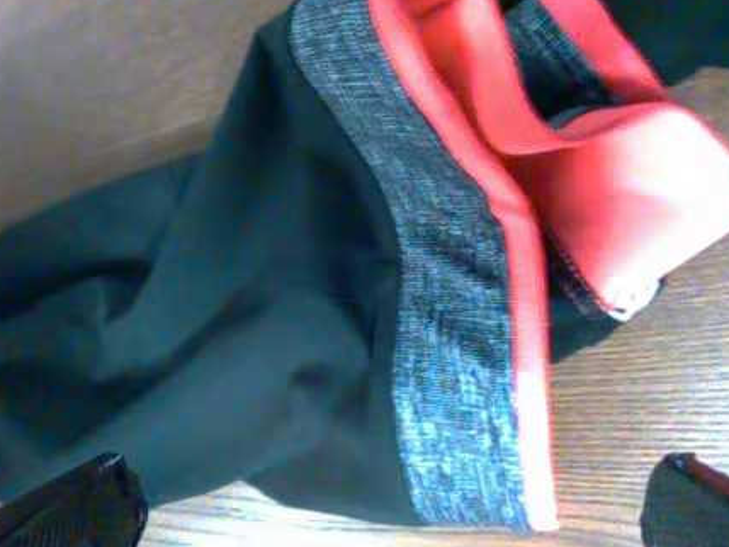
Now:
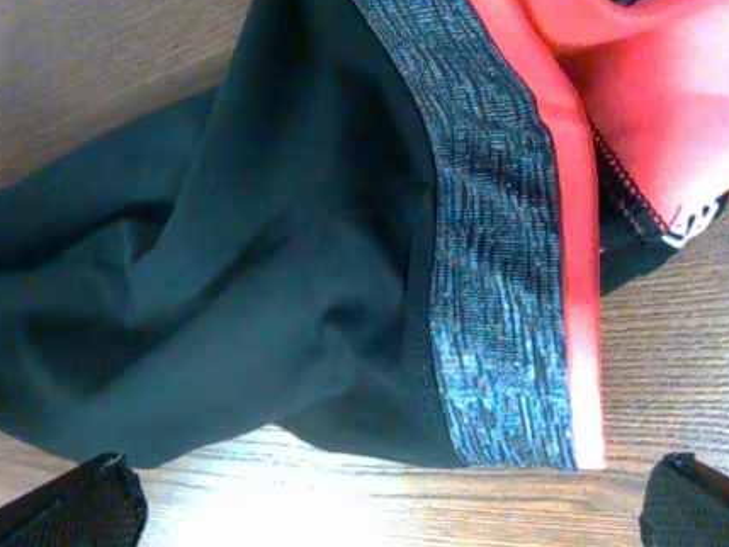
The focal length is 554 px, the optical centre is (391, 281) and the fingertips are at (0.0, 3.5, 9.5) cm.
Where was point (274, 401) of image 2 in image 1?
[245, 458]
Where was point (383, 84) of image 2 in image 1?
[352, 169]
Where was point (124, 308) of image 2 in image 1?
[96, 363]
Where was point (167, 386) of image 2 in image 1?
[140, 441]
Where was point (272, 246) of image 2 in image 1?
[246, 311]
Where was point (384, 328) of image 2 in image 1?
[350, 393]
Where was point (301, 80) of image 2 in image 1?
[277, 160]
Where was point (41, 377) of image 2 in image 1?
[6, 430]
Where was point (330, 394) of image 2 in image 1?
[299, 453]
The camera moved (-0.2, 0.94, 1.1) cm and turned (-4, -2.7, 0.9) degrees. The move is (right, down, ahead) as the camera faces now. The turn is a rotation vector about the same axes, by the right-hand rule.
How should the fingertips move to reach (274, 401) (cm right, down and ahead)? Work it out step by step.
In image 1: (245, 458)
Lens distortion: small
Without the rotation = (245, 458) rotated by (4, 2.7, -0.9) degrees = (278, 417)
Disparity in y = 417 - 401 = 16 px
Pixels from centre = 417 - 281 = 136 px
Depth = (focal length * move down - pixels from centre * move ahead) / disparity = (554 * 0.94 - 136 * 1.1) / 16 = (520.76 - 149.6) / 16 = 371.16 / 16 = 23.2 cm
Right of the camera = (x - centre x) * depth / focal length = (274 - 391) * 23.2 / 554 = -4.9 cm
Down from the camera = (y - centre y) * depth / focal length = (401 - 281) * 23.2 / 554 = 5.0 cm
From the fingertips = (right, down, depth) - fingertips = (-4.9, 5.0, 23.2) - (0.0, 3.5, 9.5) = (-4.9, 1.5, 13.7) cm
Between the fingers? no
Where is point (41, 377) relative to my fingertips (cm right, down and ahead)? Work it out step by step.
In image 1: (6, 430)
Lens distortion: small
Without the rotation = (6, 430) rotated by (4, 2.7, -0.9) degrees = (51, 391)
Disparity in y = 391 - 377 = 14 px
Pixels from centre = 391 - 281 = 110 px
Depth = (focal length * move down - pixels from centre * move ahead) / disparity = (554 * 0.94 - 110 * 1.1) / 14 = (520.76 - 121) / 14 = 399.76 / 14 = 28.6 cm
Right of the camera ≈ -18.3 cm
Down from the camera ≈ 5.0 cm
From the fingertips = (right, down, depth) - fingertips = (-18.3, 5.0, 28.6) - (0.0, 3.5, 9.5) = (-18.3, 1.5, 19.1) cm
Between the fingers? no
